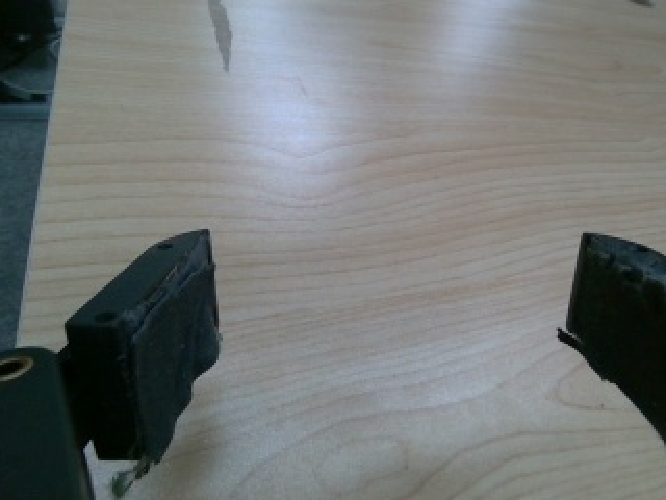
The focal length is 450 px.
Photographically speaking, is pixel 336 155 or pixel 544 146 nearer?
pixel 336 155

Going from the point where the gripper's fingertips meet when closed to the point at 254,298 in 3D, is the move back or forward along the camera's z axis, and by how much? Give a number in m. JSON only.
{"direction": "forward", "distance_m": 0.025}

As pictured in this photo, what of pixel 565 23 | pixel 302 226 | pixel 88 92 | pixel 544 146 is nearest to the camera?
pixel 302 226

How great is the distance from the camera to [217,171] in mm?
171

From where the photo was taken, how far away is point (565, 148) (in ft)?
0.777

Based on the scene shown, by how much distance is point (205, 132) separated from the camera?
0.605ft

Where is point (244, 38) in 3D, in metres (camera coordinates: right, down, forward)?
(-0.047, -0.113, 0.242)

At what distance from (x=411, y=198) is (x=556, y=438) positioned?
0.326 feet

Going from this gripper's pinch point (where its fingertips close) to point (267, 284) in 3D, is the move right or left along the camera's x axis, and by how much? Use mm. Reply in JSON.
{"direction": "left", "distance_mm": 34}

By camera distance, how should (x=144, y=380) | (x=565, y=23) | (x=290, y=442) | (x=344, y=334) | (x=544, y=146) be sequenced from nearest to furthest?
1. (x=144, y=380)
2. (x=290, y=442)
3. (x=344, y=334)
4. (x=544, y=146)
5. (x=565, y=23)

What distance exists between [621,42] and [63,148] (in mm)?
432

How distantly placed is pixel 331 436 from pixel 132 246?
0.273 ft

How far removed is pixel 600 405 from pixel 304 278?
101mm

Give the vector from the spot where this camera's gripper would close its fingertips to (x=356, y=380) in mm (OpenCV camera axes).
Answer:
(-6, 29, 15)

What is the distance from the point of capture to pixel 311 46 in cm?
25.1

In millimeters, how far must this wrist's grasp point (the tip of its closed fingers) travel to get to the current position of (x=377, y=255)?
47

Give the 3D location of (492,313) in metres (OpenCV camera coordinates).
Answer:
(0.055, 0.022, 0.154)

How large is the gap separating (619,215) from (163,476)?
0.213m

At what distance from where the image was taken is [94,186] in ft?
0.507

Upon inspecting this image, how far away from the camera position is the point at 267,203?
166 mm

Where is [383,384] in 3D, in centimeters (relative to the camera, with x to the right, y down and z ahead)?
(1.5, 3.8, 12.9)

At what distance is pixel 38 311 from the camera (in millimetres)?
123

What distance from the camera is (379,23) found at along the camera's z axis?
29.3 cm

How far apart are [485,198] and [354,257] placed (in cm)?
7.4

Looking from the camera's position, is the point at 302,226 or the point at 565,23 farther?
the point at 565,23

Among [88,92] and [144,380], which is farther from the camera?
[88,92]

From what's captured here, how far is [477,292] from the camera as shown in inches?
6.23
